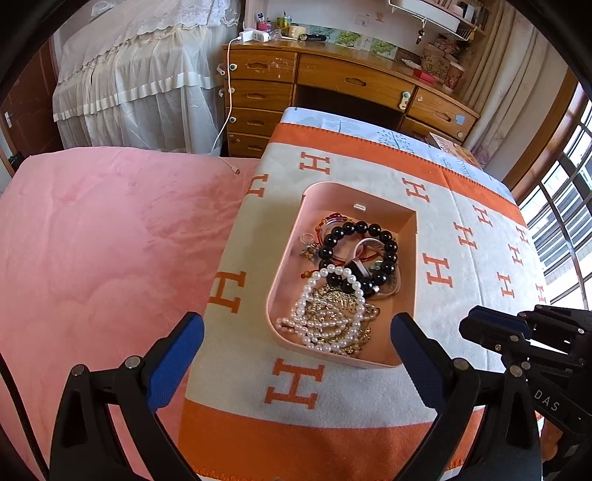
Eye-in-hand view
Depth estimate for the desk seen at (344, 78), please. (Unit: cm) Format: JSON Answer: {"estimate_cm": 72.0}
Is the spot at pixel (409, 190) farther from the camera than the spot at pixel (324, 398)? Format: JSON Answer: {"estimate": true}
Say the depth of the spot at pixel (370, 245). (Unit: cm) Format: JSON Answer: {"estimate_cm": 24.8}
Please verify whether the lens is less than 190 cm from the spot at pixel (155, 139). Format: JSON Answer: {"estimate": true}
